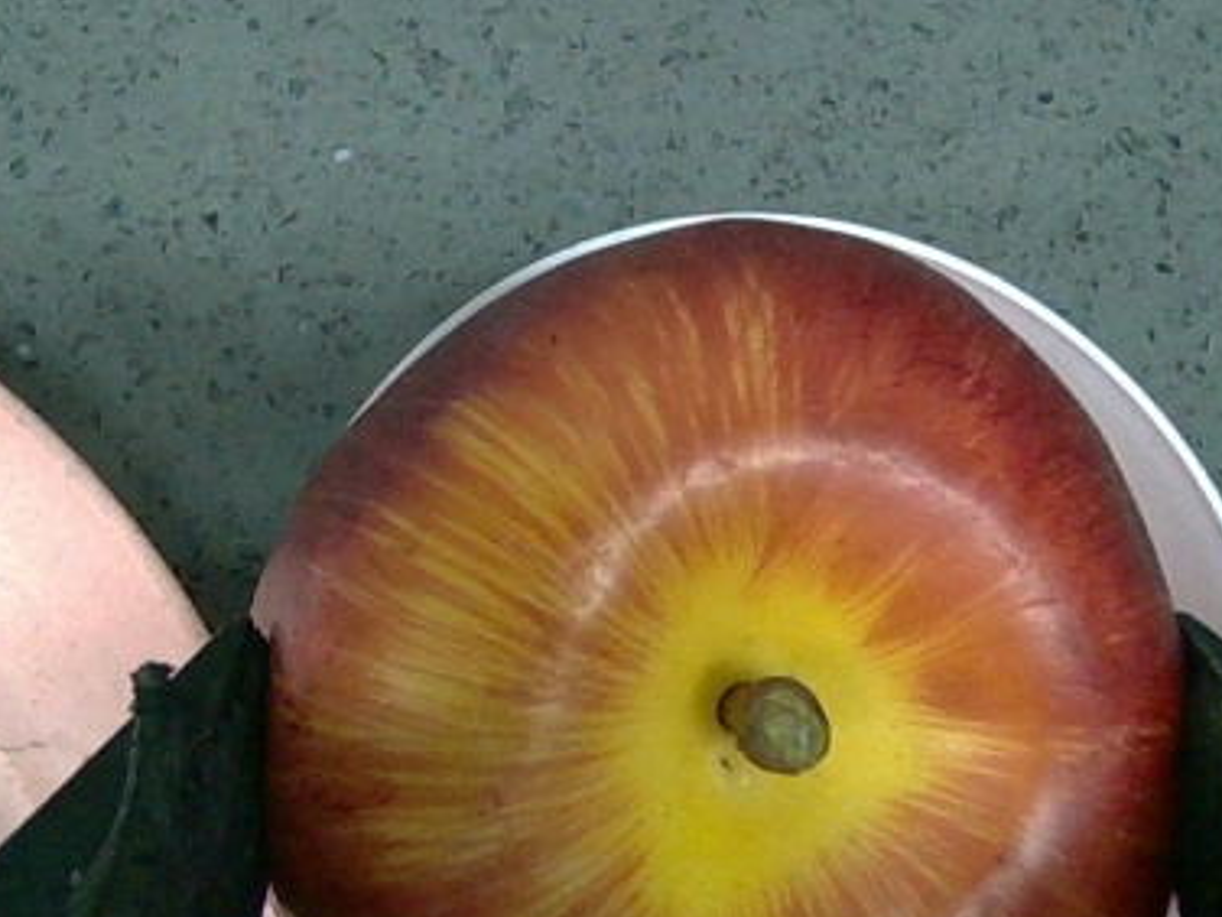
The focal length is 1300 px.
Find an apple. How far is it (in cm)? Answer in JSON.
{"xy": [723, 632], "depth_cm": 8.7}
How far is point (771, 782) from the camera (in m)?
0.09
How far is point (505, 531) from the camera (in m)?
0.09
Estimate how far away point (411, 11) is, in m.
0.21
